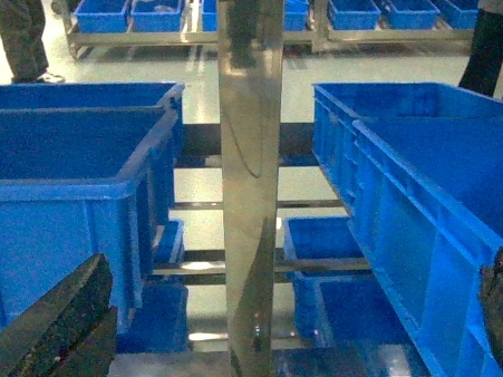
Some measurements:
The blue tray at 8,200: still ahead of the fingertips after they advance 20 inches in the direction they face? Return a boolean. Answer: false
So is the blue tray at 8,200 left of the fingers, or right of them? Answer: left
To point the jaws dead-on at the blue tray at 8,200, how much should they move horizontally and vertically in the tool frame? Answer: 9.2 inches left, 6.1 inches down
